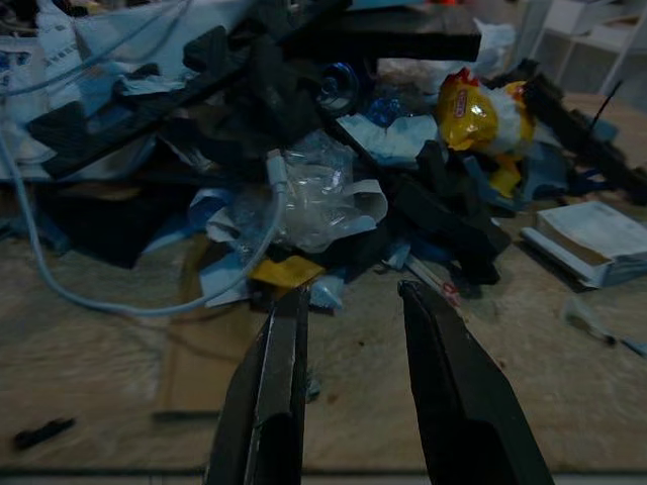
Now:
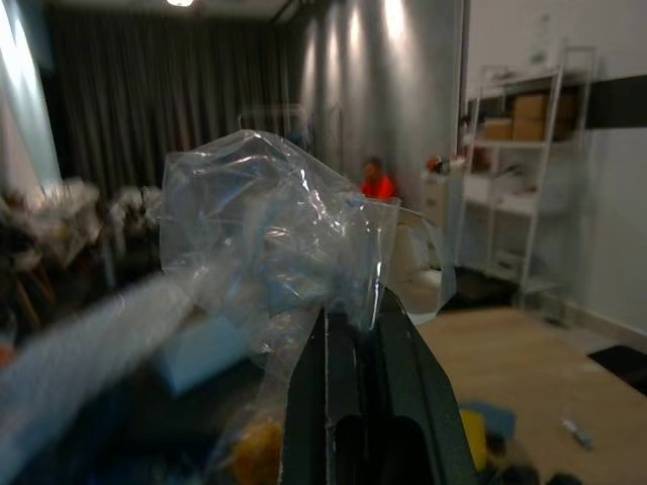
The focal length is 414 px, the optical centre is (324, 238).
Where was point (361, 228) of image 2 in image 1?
moved
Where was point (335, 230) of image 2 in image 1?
moved
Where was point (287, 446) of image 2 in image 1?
on the gripper
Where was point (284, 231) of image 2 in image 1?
moved
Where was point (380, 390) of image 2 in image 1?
on the gripper
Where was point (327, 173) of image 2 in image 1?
moved
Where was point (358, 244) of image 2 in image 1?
moved
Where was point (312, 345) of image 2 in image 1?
on the gripper
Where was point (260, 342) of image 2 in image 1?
on the gripper
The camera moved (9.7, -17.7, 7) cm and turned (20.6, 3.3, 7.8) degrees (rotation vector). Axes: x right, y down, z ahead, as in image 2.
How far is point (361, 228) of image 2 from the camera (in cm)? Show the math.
In image 1: it moved, so can't triangulate
Estimated depth ~ 10.2 cm
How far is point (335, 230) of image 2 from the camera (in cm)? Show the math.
In image 1: it moved, so can't triangulate
Estimated depth ~ 10.4 cm
